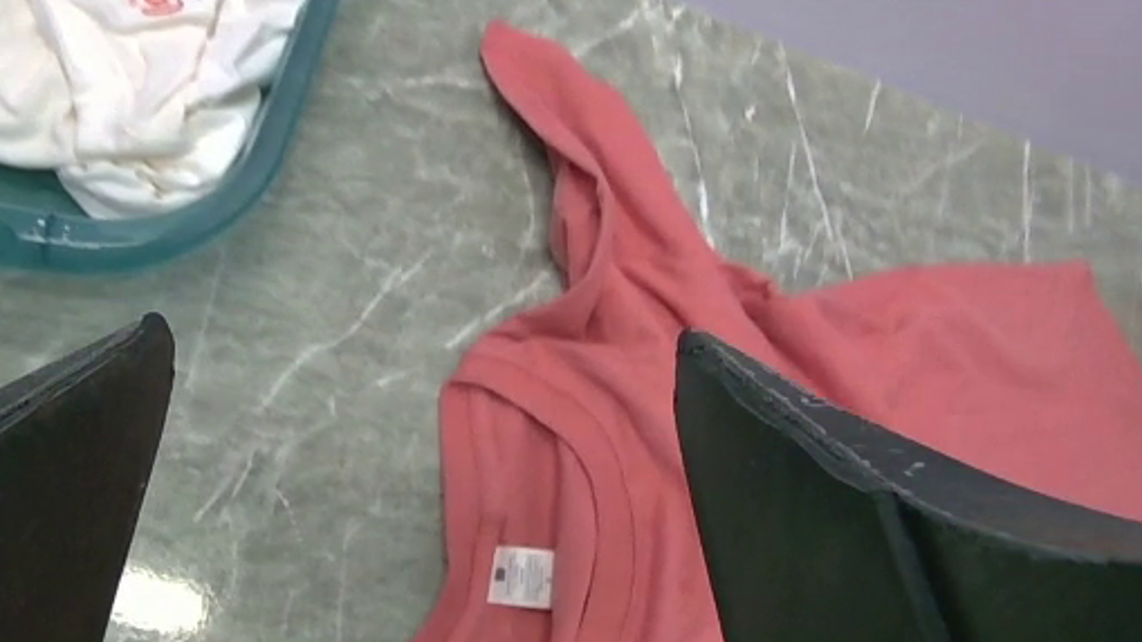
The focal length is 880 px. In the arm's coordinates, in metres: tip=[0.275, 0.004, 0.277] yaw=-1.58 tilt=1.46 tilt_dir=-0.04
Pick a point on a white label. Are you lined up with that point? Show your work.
White label: pixel (519, 573)
Going straight down, the gripper lands at: (230, 613)
Error right in the image ~ 0.128 m
Error up in the image ~ 0.026 m
Image right, in the arm's axes = (cos(yaw), sin(yaw)) = (cos(-1.58), sin(-1.58)) = (-0.009, -1.000)
Image up, in the arm's axes = (-sin(yaw), cos(yaw)) = (1.000, -0.009)
Move = error right * image right + error up * image up = 0.128 * (-0.009, -1.000) + 0.026 * (1.000, -0.009) = (0.025, -0.128) m
Target = tip + move = (0.275, 0.004) + (0.025, -0.128) = (0.300, -0.124) m
Distance to move = sqrt(0.025**2 + (-0.128)**2) = 0.130 m
Lined up (within 0.02 m)? 0.130 >= 0.02, so no
